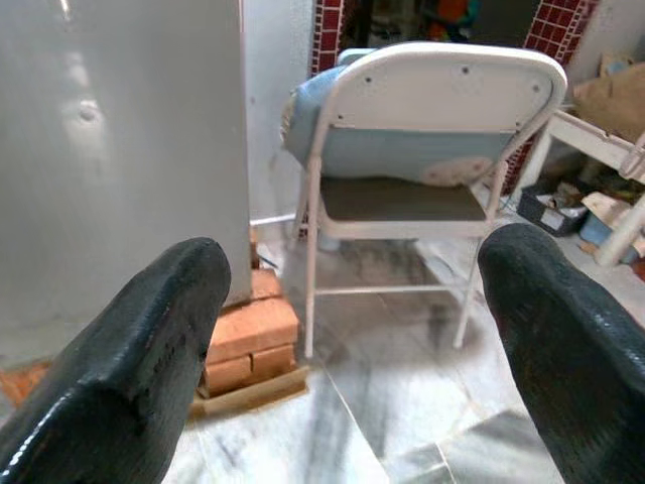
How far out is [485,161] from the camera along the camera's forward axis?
2.876ft

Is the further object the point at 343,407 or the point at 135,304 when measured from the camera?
the point at 343,407

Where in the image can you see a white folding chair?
(422, 131)

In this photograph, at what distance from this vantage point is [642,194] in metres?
1.31

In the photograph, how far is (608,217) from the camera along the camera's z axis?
1.42 metres

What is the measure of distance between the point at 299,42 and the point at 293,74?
3.03 inches

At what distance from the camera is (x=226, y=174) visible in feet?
2.22

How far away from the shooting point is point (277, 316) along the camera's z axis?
2.828 ft

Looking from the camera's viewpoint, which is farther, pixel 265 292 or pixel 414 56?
pixel 265 292

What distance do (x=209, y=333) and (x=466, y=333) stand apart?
1.13m

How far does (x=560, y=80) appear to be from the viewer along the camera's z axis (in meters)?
0.67

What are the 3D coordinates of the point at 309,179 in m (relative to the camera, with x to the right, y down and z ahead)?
(-0.025, -0.115, 0.821)

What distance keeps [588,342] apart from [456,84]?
2.193 feet

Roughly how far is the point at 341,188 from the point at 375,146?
5.00 inches

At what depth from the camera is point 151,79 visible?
537mm

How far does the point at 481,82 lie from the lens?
65.4 centimetres

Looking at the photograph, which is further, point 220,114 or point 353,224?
point 353,224

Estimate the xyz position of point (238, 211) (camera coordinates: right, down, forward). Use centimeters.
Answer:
(-15.1, -4.7, 73.4)
